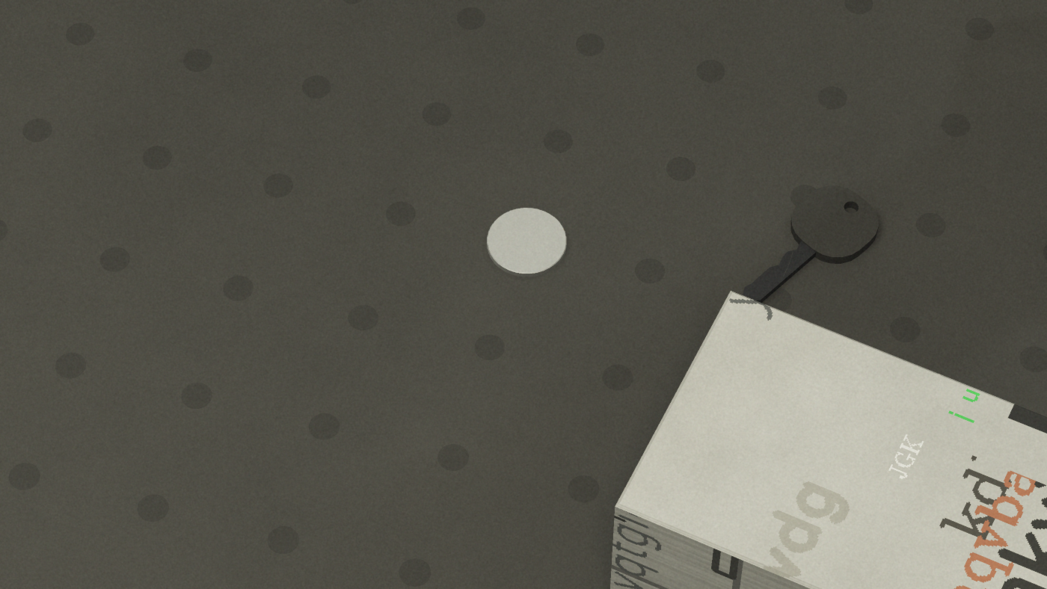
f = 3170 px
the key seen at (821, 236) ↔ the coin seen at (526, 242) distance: 8.0 cm
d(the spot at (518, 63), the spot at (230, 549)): 17.3 cm
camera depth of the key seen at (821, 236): 86.3 cm
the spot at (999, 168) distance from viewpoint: 88.0 cm
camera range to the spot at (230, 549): 81.3 cm
